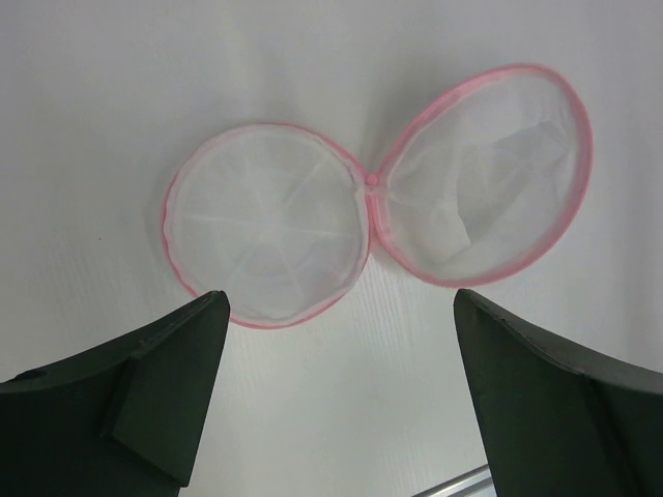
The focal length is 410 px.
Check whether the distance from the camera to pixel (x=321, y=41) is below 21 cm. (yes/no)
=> No.
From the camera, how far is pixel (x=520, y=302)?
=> 40.7 cm.
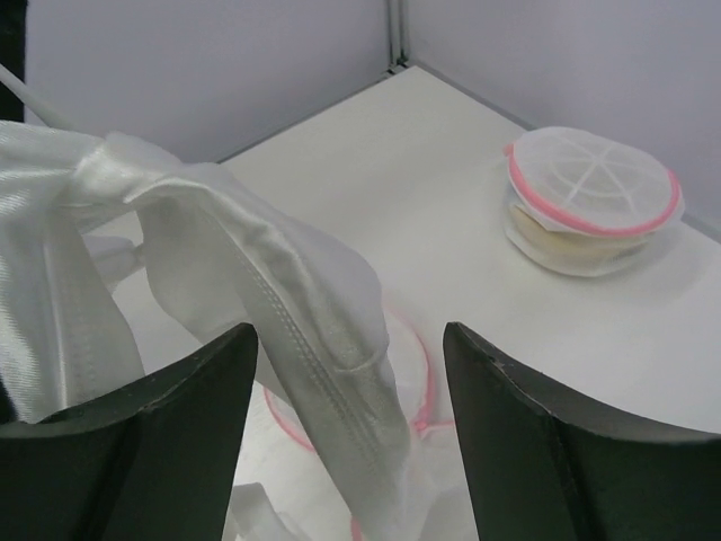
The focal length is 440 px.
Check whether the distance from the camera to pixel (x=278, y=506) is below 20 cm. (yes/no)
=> No.
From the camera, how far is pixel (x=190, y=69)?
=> 61.9 cm.
